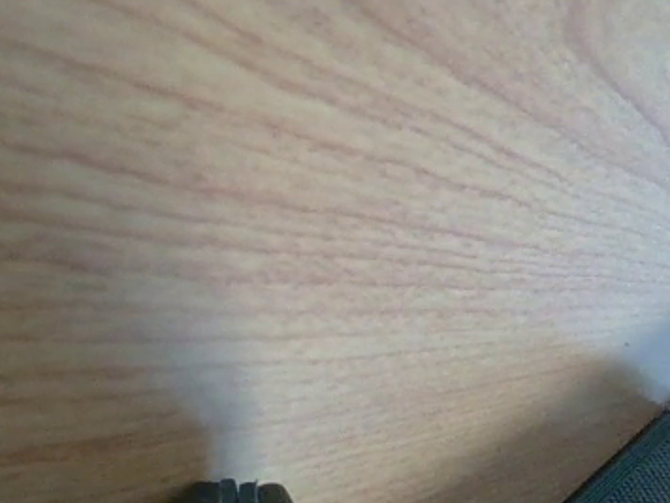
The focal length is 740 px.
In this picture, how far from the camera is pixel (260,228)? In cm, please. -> 8.3
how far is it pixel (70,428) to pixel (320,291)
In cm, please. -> 3.7
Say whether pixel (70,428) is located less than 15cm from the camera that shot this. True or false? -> True.
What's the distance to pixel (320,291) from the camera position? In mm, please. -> 97
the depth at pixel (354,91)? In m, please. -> 0.087
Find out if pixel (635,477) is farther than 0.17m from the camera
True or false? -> True.
